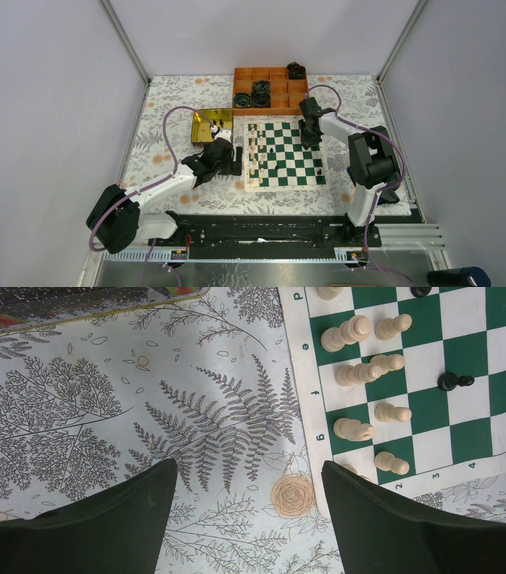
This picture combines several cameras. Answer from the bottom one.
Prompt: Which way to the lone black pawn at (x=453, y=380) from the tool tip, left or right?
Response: Right!

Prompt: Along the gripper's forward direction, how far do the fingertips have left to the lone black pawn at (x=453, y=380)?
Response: Something like 9 centimetres.

